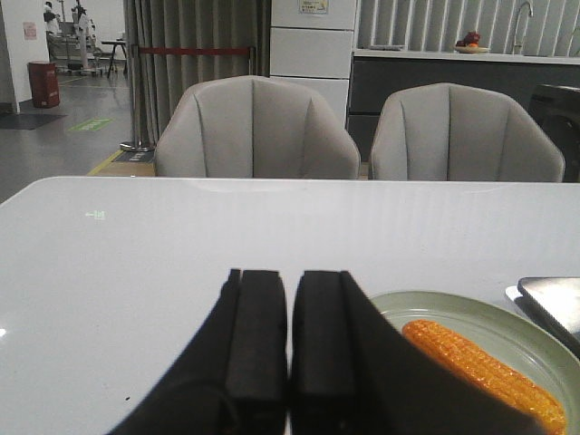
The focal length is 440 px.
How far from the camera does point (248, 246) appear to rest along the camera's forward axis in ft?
1.955

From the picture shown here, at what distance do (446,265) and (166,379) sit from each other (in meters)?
0.541

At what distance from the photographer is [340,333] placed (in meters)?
0.091

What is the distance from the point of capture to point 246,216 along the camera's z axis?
693mm

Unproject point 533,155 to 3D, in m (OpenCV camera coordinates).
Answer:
(0.603, -0.104, 1.114)

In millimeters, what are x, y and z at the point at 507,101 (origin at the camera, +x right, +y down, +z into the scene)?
(572, -253, 1179)

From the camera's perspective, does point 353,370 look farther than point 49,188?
No

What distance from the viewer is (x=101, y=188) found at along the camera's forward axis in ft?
2.520

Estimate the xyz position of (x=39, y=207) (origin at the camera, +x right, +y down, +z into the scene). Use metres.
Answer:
(-0.383, 0.015, 0.684)

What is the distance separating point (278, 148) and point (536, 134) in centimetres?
64.3

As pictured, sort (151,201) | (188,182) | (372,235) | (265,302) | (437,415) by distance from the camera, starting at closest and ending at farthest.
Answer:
(437,415) < (265,302) < (372,235) < (151,201) < (188,182)

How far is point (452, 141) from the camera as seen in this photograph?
1205 millimetres

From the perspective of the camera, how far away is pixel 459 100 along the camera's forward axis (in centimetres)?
120.7

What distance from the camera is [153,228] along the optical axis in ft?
2.085

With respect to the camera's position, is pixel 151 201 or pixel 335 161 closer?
pixel 151 201

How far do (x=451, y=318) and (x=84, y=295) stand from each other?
0.377 meters

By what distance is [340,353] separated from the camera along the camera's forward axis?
0.085 metres

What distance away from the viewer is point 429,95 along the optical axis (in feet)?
3.960

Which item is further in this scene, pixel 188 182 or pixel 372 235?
pixel 188 182

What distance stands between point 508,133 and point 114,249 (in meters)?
1.009

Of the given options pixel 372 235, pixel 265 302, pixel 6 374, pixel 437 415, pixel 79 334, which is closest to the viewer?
pixel 437 415

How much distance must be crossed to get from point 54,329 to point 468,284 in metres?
0.443

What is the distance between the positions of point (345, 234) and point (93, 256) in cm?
33.7
